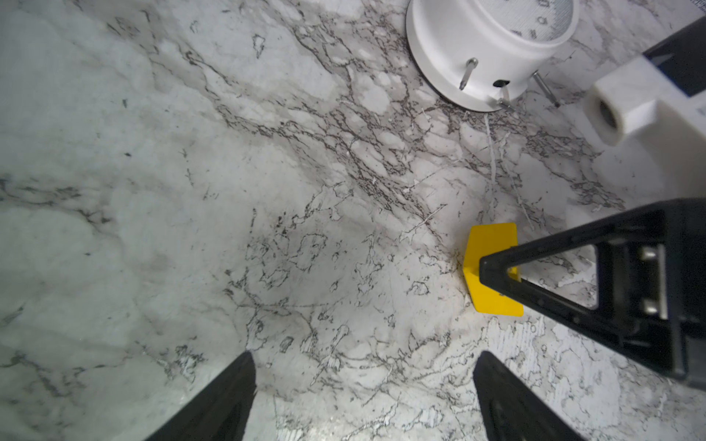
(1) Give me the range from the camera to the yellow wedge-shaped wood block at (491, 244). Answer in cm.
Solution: 15.8
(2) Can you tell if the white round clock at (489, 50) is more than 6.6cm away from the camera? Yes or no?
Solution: yes
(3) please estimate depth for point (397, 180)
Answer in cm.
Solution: 17.6
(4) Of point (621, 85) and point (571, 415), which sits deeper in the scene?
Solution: point (571, 415)
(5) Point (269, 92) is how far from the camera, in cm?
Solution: 16.2
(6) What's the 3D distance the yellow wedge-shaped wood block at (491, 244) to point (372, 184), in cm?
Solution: 8.5
